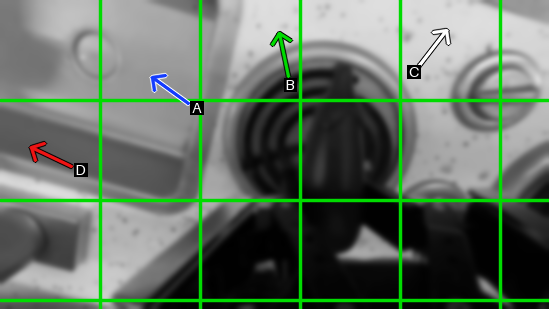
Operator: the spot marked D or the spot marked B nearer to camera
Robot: spot marked B
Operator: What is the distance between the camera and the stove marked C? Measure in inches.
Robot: 7.6
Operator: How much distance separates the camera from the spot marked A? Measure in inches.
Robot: 11.0
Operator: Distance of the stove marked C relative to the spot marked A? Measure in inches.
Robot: 9.1
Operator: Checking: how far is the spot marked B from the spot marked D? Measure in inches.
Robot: 8.4
